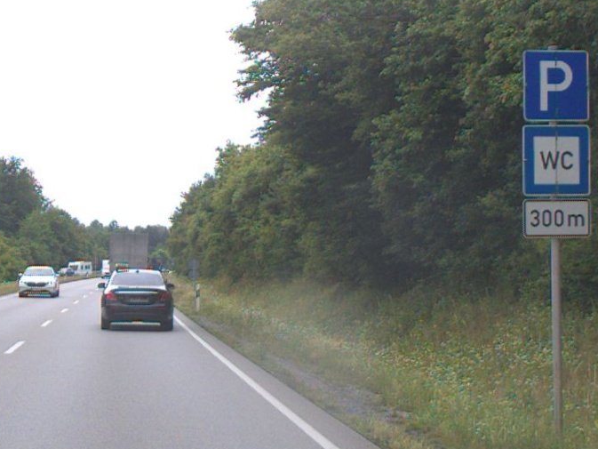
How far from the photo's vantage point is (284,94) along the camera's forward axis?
38.4m

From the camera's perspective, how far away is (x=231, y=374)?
20.8 meters

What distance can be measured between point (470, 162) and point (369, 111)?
5.63 metres

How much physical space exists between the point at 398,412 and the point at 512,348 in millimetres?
7510

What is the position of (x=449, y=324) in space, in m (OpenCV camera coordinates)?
(2.95, 1.89, 28.98)

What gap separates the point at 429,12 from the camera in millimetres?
29524

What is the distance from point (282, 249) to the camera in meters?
62.3

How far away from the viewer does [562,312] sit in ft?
78.2

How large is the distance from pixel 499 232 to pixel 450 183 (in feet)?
8.70

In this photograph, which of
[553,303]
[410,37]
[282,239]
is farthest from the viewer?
[282,239]

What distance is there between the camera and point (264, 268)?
242 ft

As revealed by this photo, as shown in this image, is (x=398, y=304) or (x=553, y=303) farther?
(x=398, y=304)

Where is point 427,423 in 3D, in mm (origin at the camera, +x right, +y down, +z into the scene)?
(1291, 1920, 14708)

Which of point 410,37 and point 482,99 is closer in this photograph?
point 482,99

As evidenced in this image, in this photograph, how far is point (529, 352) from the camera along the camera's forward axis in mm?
21366

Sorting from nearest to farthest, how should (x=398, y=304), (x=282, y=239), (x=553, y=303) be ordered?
(x=553, y=303), (x=398, y=304), (x=282, y=239)

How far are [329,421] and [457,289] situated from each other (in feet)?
56.8

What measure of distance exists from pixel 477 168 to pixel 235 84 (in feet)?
35.9

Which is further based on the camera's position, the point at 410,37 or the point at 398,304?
the point at 398,304

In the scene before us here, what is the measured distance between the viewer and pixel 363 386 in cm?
2038

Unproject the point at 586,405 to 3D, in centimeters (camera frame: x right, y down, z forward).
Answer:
(343, 208, 1767)

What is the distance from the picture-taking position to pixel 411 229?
1352 inches

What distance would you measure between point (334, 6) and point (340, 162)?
7.36 metres
